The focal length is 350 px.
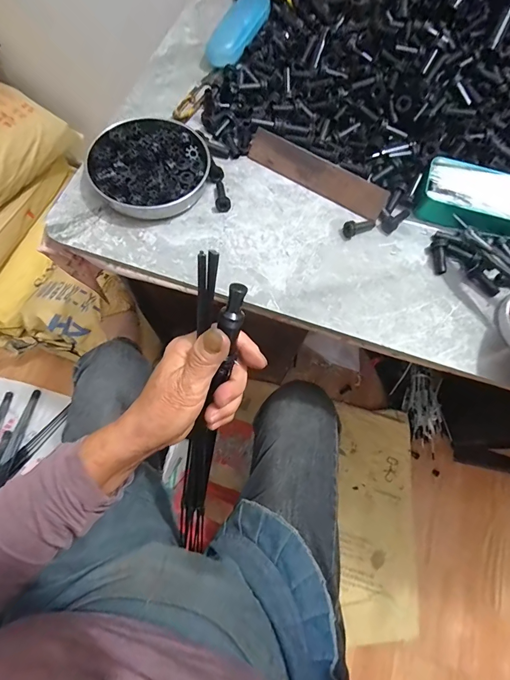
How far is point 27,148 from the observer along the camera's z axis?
0.966 m

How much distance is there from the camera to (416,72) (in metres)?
0.439

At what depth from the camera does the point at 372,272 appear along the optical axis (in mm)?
401

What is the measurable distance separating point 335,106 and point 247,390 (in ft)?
2.600

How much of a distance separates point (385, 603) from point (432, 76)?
3.975ft

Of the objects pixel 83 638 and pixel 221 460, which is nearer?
pixel 83 638

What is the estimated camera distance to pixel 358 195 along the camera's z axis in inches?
16.66

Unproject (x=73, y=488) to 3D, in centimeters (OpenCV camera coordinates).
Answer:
(-14.1, 11.5, 27.0)

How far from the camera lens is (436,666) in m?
0.954

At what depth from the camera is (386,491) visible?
1066 millimetres

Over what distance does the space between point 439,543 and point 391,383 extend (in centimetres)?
48.9

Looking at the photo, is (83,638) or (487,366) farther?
(487,366)

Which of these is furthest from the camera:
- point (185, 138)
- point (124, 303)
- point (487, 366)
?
point (124, 303)

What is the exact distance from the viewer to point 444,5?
44.3 centimetres

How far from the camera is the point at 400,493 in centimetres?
106.6

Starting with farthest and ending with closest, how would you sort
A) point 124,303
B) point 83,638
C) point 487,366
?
1. point 124,303
2. point 487,366
3. point 83,638

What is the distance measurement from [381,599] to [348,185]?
43.45 inches

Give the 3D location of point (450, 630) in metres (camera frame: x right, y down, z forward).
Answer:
(0.555, 0.825, 0.986)

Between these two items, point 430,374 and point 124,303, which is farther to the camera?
point 430,374

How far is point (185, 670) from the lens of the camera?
237 millimetres

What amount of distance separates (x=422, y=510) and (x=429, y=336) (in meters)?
0.941

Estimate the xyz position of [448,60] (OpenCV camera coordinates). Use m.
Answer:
(0.245, -0.354, 0.440)

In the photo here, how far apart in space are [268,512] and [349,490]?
68.7 centimetres
